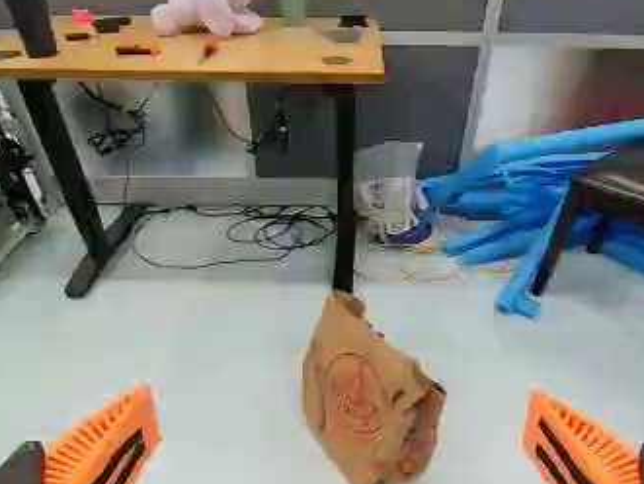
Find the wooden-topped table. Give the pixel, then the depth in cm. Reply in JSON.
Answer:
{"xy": [168, 61], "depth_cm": 119.3}

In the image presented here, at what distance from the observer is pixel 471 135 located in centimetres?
181.3

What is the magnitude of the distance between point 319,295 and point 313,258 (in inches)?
8.12

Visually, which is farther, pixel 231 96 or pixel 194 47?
pixel 231 96

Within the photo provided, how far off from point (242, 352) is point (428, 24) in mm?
1213

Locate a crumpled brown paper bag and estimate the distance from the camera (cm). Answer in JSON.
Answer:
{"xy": [365, 403], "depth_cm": 95.7}

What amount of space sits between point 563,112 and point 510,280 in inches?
27.78

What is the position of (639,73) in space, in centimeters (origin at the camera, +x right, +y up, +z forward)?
(110.8, 58.3, 166.7)

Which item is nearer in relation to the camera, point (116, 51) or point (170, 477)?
point (170, 477)

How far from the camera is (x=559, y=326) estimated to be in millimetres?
1398

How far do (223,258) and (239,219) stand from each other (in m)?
0.272

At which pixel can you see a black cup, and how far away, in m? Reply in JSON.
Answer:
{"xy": [30, 12], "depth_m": 1.191}

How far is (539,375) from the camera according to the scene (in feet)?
4.066

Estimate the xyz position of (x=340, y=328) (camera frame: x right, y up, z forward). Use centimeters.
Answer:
(4.1, -19.6, 101.9)

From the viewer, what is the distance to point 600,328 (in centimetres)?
138.7

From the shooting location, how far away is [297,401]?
1188 millimetres

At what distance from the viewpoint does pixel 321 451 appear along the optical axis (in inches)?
41.84

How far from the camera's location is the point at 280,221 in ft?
6.346

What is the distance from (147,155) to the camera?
6.358ft

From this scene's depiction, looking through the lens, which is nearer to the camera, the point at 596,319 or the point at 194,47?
the point at 194,47
